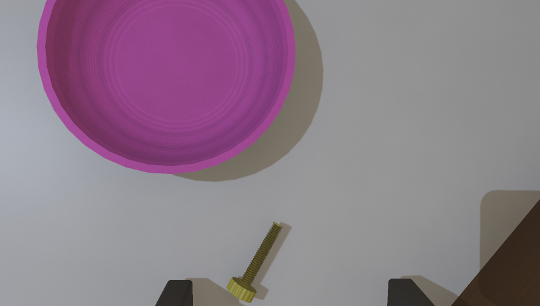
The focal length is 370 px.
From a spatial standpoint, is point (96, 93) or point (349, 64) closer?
point (96, 93)

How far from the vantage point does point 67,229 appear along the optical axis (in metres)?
0.16

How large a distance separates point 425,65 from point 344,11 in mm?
46

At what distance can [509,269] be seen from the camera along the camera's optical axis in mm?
159

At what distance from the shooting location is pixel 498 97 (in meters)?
0.18

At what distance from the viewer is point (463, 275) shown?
0.17 meters

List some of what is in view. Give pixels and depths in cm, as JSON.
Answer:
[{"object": "bolt", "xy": [243, 284], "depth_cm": 15.3}, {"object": "bowl", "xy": [166, 76], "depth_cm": 16.0}]

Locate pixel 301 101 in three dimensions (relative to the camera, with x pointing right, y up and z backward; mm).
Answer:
(14, 23, -170)

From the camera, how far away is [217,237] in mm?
162

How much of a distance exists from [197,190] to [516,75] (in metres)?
0.16

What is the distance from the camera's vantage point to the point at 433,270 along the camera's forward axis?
170mm

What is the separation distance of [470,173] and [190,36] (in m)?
0.14

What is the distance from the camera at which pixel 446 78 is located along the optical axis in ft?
0.58

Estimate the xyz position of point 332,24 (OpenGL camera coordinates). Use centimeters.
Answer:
(2.9, 6.0, -17.4)

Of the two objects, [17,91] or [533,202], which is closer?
[17,91]

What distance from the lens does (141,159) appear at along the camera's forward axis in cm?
14.1

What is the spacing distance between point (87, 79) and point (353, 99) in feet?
0.38
